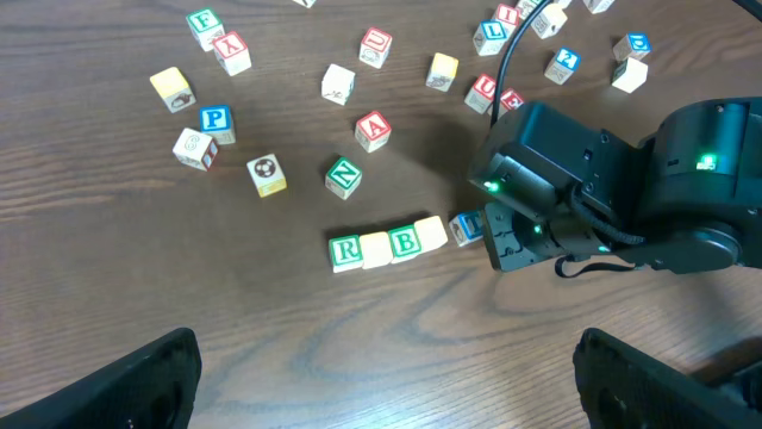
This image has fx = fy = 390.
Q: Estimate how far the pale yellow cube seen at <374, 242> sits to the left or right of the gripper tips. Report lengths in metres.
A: 0.010 m to the left
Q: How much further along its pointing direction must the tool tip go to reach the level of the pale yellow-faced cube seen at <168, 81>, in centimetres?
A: 36.3 cm
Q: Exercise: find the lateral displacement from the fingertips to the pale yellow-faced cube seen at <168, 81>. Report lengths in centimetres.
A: 23.3 cm to the left
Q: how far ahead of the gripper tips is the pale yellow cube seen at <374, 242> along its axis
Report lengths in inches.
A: 10.7 in
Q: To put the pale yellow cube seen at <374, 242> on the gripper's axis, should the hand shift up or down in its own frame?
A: down
